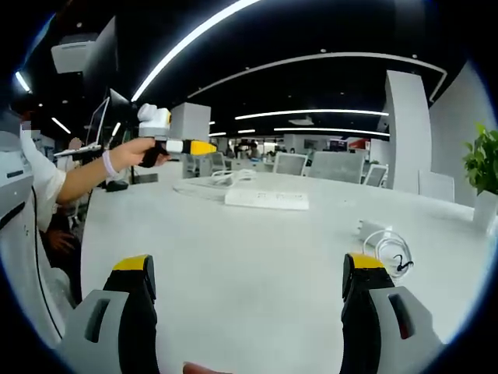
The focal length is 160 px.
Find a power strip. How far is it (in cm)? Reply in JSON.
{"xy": [241, 198], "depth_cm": 39.8}
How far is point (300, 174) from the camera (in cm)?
206.5
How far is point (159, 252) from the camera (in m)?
0.183
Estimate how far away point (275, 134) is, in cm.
515.4
